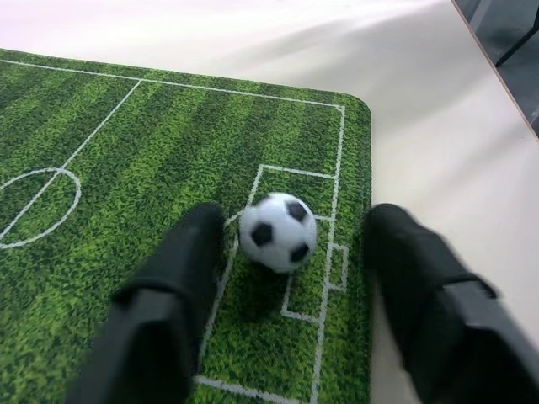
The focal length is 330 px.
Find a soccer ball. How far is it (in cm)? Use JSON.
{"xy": [278, 226], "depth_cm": 9.0}
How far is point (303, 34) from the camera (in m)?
0.208
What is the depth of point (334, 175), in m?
0.124
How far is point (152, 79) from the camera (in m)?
0.164
